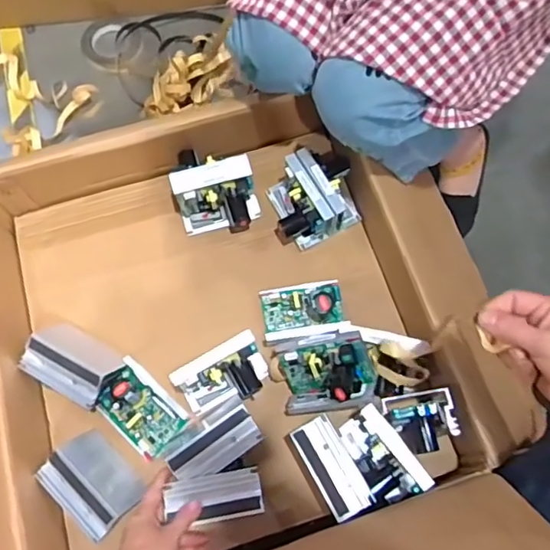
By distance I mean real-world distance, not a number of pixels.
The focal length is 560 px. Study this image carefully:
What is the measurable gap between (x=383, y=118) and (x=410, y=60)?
67 mm

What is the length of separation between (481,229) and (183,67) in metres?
0.641

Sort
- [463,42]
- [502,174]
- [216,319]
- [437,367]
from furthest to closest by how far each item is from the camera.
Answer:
1. [502,174]
2. [216,319]
3. [437,367]
4. [463,42]

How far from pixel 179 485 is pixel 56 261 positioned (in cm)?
35.8

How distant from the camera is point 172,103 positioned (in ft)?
3.456

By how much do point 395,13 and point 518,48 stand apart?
168 mm

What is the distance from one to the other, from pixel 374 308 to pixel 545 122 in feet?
1.726

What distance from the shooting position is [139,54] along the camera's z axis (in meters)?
1.132

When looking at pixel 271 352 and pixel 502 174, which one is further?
pixel 502 174

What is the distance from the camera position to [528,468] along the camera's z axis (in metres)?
0.579

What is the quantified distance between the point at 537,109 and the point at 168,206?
693mm

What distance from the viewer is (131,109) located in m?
1.084

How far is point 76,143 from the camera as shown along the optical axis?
0.858m

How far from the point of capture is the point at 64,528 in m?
0.692

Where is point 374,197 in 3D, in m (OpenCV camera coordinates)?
(0.134, -0.104, 0.747)

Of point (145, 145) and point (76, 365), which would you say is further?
point (145, 145)

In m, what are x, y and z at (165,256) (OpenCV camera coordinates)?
(-0.155, -0.027, 0.793)

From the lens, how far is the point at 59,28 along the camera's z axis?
1184 mm

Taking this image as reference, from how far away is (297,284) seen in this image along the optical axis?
0.817m

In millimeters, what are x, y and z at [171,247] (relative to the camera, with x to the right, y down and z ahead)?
(-148, -40, 800)

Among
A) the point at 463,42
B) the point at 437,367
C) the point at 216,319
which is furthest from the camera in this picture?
the point at 216,319

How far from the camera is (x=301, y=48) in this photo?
2.190 ft
